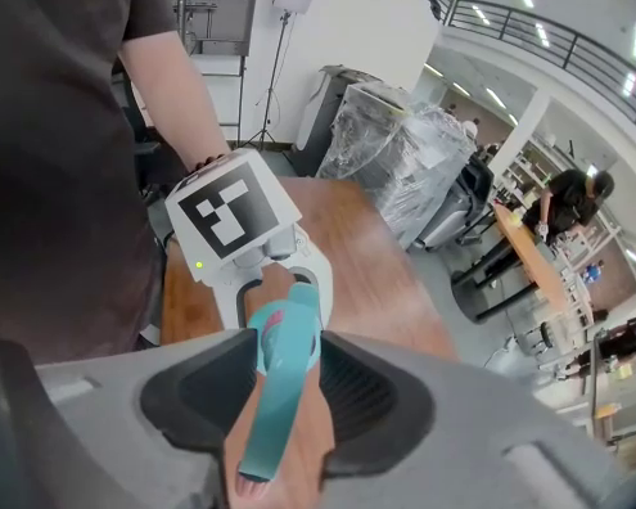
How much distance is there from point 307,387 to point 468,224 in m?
1.78

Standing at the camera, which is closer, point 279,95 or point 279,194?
point 279,194

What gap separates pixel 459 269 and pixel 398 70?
7.154 ft

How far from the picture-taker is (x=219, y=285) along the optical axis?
16.2 cm

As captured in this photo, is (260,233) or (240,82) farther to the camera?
(240,82)

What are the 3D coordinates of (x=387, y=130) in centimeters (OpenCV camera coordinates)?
(27.0, -44.9, 62.8)

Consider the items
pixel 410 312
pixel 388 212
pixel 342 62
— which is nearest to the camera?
pixel 410 312

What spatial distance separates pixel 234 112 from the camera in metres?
1.35

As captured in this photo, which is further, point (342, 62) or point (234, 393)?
point (342, 62)

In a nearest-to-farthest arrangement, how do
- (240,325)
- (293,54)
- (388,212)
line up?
(240,325) → (388,212) → (293,54)

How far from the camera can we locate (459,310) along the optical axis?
1.51 m

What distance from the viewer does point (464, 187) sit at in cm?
126.1

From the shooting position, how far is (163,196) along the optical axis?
104.9 centimetres

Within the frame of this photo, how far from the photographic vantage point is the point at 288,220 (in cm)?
13.8

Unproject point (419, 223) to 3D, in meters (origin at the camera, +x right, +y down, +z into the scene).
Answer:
(0.630, -0.183, 1.146)

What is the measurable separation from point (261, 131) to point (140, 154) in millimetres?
1215

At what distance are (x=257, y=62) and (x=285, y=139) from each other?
79.2 cm

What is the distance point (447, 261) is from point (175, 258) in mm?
2125

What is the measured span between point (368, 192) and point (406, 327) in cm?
66.0

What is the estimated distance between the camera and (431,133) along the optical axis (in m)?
0.61

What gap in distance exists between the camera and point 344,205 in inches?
22.36

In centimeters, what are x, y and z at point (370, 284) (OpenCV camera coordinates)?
(11.9, 6.9, 44.1)

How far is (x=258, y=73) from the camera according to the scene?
1.15 meters
